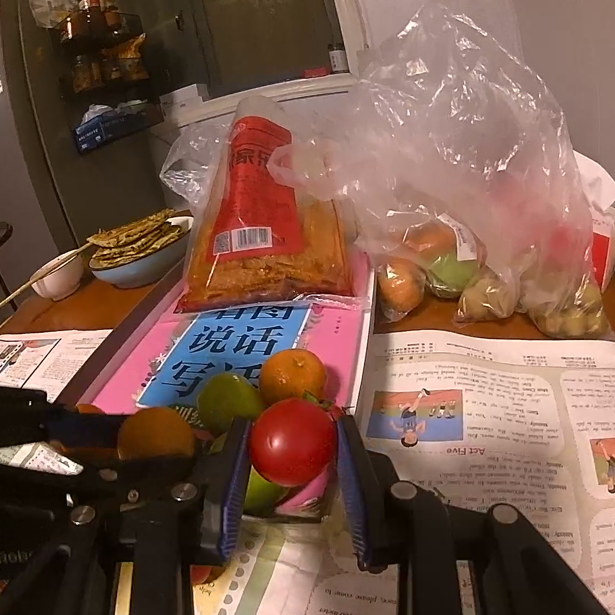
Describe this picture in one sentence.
A black gripper holds a shiny red tomato above a table covered with printed paper, a pink book, fruit and bags of food.
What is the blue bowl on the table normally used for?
Holding or serving food
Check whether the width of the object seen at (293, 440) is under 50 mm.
yep
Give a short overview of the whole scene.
A gripper with two dark jaws is holding a round red tomato, with orange and green fruits close behind it. On the table are a pink book with Chinese writing, a red-labelled food packet, clear plastic bags of produce and sheets of printed paper. Bowls sit at the left, and shelves with jars and a window are in the background.
